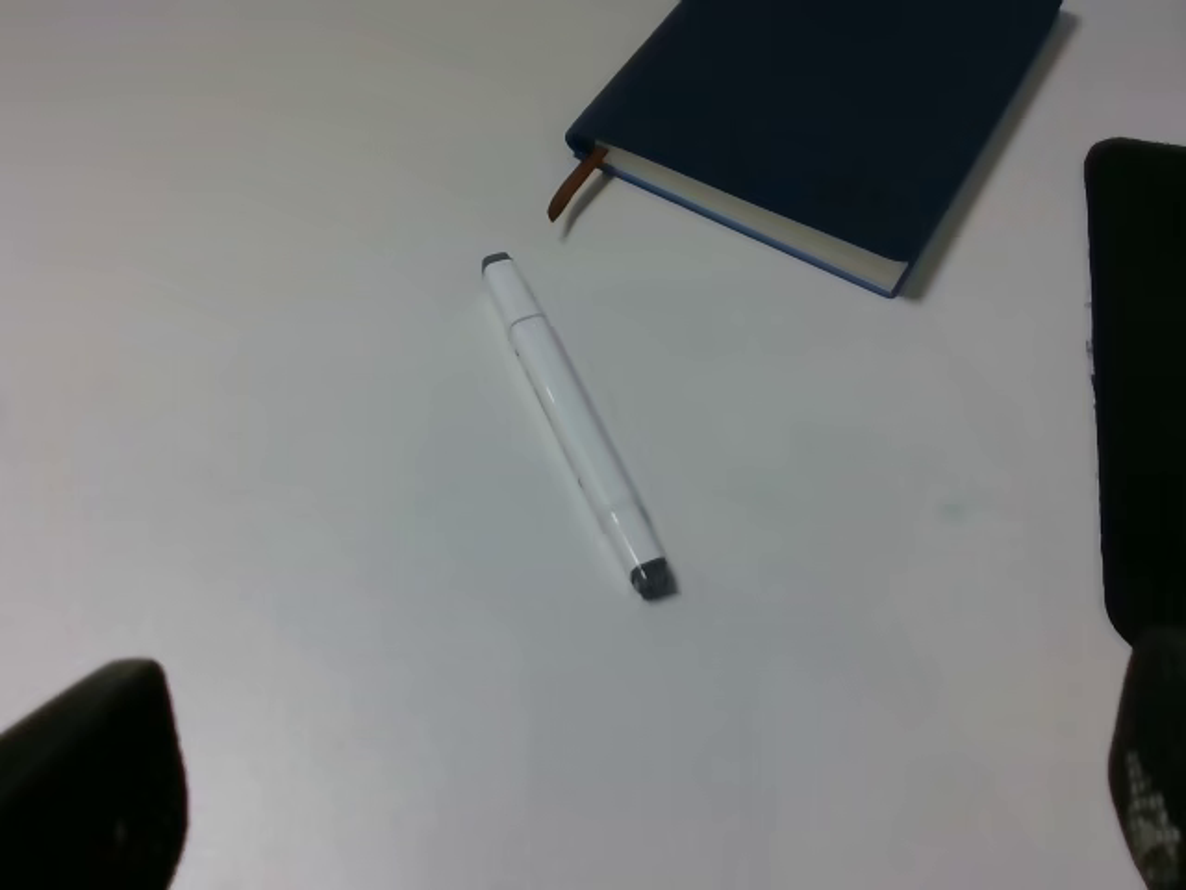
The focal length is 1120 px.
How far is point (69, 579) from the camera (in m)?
0.381
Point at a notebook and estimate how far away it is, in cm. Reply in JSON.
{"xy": [825, 112], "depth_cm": 48.4}
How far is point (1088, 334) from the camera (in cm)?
44.5
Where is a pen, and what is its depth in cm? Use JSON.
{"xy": [571, 423], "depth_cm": 41.5}
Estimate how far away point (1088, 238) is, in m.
0.473
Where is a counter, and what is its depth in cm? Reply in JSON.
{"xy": [280, 466], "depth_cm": 40.7}
